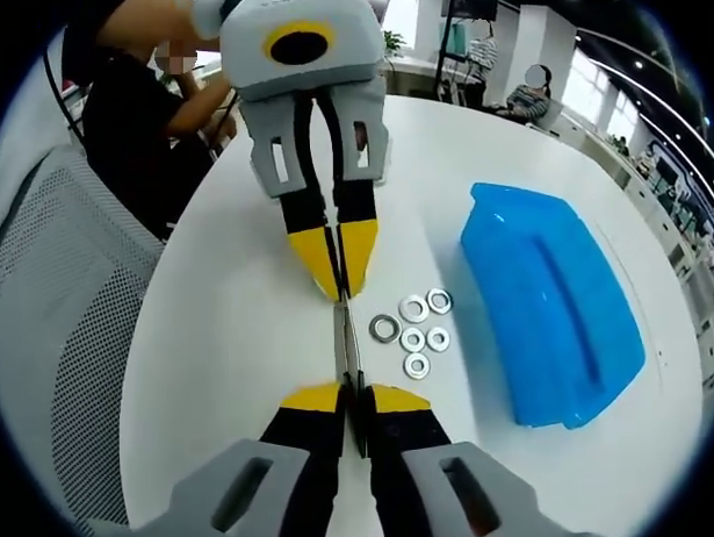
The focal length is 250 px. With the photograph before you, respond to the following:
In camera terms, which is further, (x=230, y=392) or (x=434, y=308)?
(x=434, y=308)

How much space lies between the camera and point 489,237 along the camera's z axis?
0.147 metres

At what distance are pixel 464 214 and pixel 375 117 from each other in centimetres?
14.2

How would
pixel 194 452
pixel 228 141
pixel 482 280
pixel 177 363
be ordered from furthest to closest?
pixel 228 141 → pixel 482 280 → pixel 177 363 → pixel 194 452

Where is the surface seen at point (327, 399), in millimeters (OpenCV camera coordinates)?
(-12, 52, 88)

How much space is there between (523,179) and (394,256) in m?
0.271

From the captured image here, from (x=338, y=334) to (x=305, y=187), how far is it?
0.085m

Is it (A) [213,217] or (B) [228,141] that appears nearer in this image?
(A) [213,217]

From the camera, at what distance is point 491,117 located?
1.626ft

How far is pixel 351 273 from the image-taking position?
141 millimetres

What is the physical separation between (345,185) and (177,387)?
0.159 metres

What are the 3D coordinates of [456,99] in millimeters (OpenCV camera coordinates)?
(866, -1482, 1638)

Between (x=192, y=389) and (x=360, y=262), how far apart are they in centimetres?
13.0

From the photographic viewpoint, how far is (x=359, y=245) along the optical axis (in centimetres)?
13.5

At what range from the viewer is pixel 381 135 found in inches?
4.66

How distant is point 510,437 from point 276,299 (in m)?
0.175

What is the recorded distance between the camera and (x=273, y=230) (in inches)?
7.47

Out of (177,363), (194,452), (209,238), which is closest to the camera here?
(194,452)

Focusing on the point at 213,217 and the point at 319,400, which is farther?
the point at 213,217

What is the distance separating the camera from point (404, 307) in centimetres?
15.3

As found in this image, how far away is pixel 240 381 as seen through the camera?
0.118 metres

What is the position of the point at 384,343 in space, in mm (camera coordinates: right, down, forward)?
(16, 44, 139)

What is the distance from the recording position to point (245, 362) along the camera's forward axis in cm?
12.6
